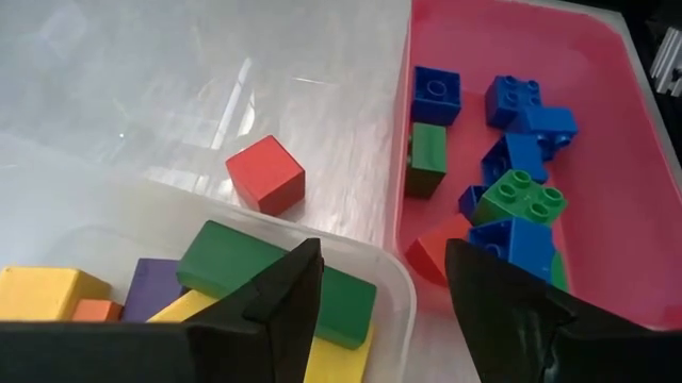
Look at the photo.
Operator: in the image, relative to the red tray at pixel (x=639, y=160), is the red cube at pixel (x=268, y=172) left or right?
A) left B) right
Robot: A
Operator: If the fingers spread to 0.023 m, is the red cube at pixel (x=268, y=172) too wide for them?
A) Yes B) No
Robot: A
